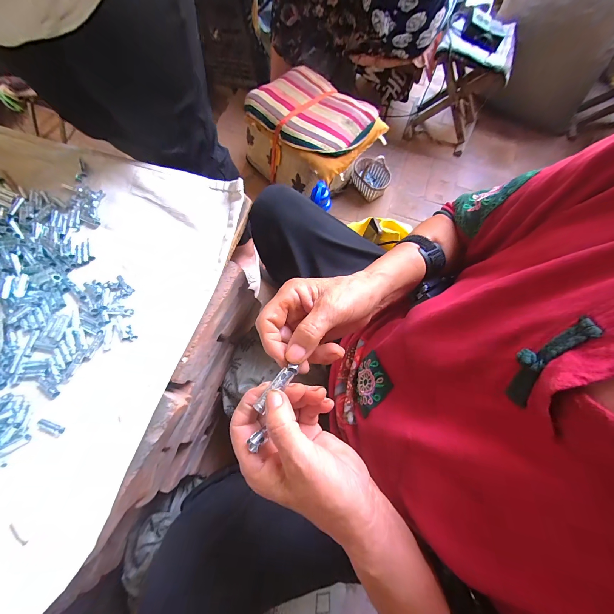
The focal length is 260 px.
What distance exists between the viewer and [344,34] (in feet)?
3.412

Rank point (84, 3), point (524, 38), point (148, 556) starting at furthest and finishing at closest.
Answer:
point (524, 38), point (148, 556), point (84, 3)

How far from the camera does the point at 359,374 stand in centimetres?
33.7

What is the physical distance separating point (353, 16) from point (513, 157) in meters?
0.969

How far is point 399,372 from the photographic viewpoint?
0.278 metres

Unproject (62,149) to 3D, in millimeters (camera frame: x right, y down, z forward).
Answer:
(-524, -338, 558)

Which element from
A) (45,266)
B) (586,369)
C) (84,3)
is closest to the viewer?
(586,369)

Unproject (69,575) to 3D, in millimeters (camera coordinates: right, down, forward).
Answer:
(-268, 302, 293)

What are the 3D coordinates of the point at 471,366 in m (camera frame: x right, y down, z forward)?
(0.134, 0.048, 0.212)

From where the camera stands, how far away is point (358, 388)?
1.086 ft

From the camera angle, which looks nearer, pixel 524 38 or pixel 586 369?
pixel 586 369

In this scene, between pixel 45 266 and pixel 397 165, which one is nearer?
pixel 45 266

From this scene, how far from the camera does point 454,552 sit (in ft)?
0.623

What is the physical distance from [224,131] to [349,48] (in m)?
0.638

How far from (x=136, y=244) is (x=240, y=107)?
4.706 ft

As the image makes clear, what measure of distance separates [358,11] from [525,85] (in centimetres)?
73.6

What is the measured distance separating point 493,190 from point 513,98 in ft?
4.184

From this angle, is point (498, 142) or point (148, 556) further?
point (498, 142)

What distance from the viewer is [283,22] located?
1051 mm

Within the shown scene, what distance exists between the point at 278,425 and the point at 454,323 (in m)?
0.174

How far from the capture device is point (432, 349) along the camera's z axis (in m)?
0.244

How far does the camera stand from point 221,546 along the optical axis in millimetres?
382

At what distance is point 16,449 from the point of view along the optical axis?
1.148ft
